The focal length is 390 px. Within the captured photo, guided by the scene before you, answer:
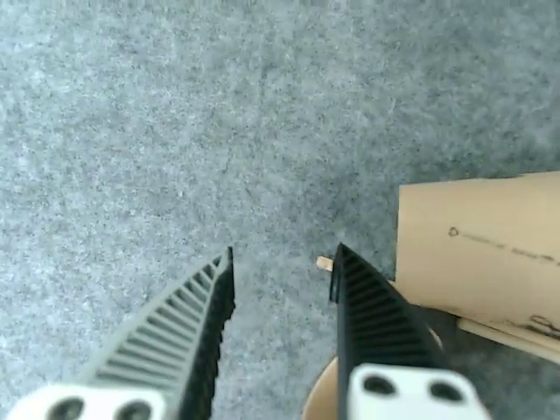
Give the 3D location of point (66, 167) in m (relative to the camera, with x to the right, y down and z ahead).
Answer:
(-0.110, -0.023, 0.204)

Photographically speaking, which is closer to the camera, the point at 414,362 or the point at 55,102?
the point at 414,362

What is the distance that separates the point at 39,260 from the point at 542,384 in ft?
0.852

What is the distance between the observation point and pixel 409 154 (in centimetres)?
19.4

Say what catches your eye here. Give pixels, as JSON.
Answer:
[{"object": "nearby cup", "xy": [481, 263]}]

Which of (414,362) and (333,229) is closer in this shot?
(414,362)

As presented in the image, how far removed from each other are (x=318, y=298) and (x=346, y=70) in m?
0.113

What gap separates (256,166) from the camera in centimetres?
19.7

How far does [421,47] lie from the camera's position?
19.2 centimetres

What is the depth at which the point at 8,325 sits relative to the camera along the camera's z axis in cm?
20.6

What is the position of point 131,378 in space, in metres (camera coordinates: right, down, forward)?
(-0.030, 0.034, 0.081)

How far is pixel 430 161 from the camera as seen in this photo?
0.194 m

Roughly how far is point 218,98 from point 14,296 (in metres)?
0.148

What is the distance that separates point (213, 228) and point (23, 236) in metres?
0.101

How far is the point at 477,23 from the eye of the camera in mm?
190

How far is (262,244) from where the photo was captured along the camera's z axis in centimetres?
19.7

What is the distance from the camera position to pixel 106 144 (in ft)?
0.660

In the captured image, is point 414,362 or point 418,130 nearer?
point 414,362
